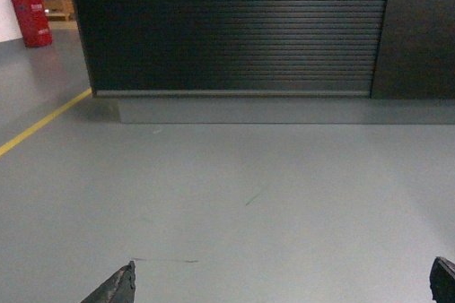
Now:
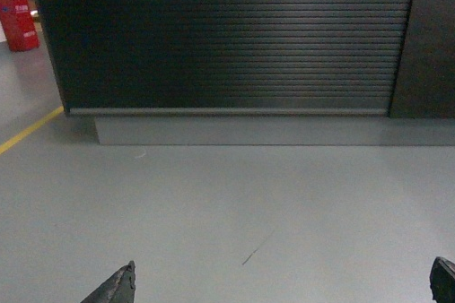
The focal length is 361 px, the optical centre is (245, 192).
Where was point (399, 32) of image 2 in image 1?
[377, 25]
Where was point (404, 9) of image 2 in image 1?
[380, 5]
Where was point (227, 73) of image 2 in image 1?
[231, 60]
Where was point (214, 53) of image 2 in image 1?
[220, 42]
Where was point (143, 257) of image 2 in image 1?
[165, 203]
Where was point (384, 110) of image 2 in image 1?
[366, 92]
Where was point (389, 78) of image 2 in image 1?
[370, 64]
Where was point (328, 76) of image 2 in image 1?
[318, 62]
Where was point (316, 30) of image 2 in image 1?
[307, 22]
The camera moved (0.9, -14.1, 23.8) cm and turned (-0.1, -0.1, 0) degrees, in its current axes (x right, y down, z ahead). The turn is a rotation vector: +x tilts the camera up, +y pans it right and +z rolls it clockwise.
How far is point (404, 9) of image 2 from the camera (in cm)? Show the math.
In image 1: (380, 5)
Lens distortion: small
Without the rotation = (380, 5) rotated by (0.1, 0.1, 0) degrees = (381, 4)
Shift in x = 381 - 404 = -23 px
Pixels from centre = 381 - 245 = 136 px
Depth = (focal length * move right - pixels from centre * move ahead) / shift = (361 * 0.9 - 136 * 23.8) / (-23) = (324.9 - 3236.8) / (-23) = -2911.9 / (-23) = 126.6 cm
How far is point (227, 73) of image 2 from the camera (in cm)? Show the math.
In image 1: (231, 60)
Lens distortion: small
Without the rotation = (231, 60) rotated by (0.1, 0.1, 0) degrees = (232, 59)
Shift in y = 59 - 73 = -14 px
Pixels from centre = 59 - 192 = -133 px
Depth = (focal length * move down - pixels from centre * move ahead) / shift = (361 * (-14.1) - (-133) * 23.8) / (-14) = (-5090.1 - (-3165.4)) / (-14) = -1924.7 / (-14) = 137.5 cm
